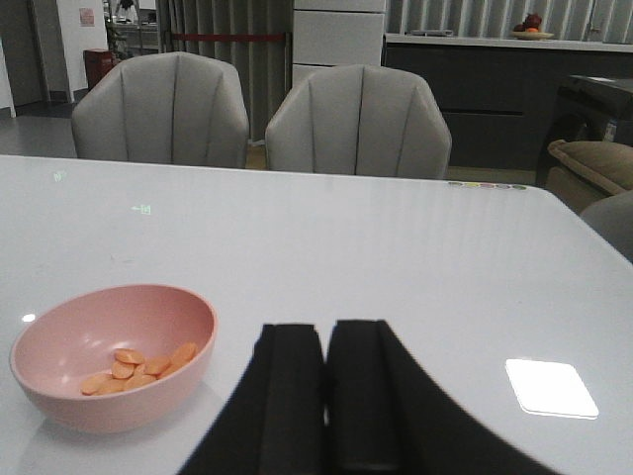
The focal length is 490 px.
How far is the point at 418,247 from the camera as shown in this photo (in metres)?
0.62

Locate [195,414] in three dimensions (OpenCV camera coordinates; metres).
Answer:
(-0.084, 0.133, 0.346)

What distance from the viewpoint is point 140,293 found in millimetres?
393

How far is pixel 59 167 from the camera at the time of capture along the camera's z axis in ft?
2.93

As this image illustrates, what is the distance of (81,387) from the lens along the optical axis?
350 mm

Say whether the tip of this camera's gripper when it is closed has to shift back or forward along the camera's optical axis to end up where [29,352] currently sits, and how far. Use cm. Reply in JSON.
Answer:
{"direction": "forward", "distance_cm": 20.5}

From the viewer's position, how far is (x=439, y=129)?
3.737ft

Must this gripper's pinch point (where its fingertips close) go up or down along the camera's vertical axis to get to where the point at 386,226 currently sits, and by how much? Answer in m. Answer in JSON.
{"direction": "up", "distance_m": 0.032}

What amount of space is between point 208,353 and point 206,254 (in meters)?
0.27

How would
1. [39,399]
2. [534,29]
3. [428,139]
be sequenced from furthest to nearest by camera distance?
[534,29], [428,139], [39,399]

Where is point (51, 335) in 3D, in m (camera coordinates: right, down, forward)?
(-0.185, 0.077, 0.347)

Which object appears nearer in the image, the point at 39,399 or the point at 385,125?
the point at 39,399

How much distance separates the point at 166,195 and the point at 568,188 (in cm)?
112.4

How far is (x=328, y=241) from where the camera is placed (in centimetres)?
63.0

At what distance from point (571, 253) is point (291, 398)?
2.077 feet

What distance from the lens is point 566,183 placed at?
1393 millimetres

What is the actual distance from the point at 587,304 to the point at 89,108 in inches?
46.79

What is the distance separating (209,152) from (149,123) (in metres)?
0.18

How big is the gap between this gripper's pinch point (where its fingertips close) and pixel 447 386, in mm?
303

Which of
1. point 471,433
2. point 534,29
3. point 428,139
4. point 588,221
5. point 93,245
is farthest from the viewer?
point 534,29

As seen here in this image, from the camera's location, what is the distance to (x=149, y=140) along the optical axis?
1330 millimetres

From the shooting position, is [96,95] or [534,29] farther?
[534,29]

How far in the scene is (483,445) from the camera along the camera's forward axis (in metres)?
0.07

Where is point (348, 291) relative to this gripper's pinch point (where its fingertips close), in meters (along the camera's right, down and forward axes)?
(0.034, 0.037, 0.400)

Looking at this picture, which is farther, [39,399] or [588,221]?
[588,221]

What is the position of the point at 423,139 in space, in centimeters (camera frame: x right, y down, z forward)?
(26.3, -20.7, 116.3)

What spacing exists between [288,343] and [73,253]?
547mm
